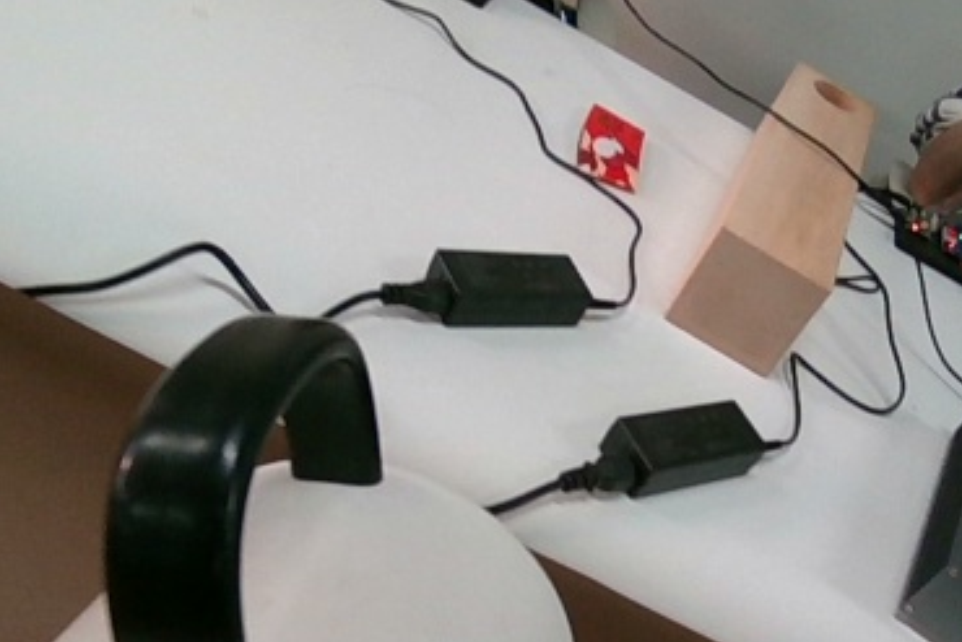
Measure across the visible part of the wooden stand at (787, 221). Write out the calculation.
Real size ≈ 9.8 cm
Edge pixels: (729, 193), (841, 248)
Size in the image = √((841 − 729)² + (248 − 193)²) = 125 px
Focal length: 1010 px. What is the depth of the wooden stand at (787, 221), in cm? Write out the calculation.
Distance = focal length × real size ÷ size in the image = 1010 × 9.8 ÷ 125 = 79.2 cm
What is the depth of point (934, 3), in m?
1.808
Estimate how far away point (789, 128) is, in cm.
88.9
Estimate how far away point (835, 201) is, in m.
0.825
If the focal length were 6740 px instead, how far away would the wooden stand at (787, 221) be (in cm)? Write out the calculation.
Distance = focal length × real size ÷ size in the image = 6740 × 9.8 ÷ 125 = 528.4 cm
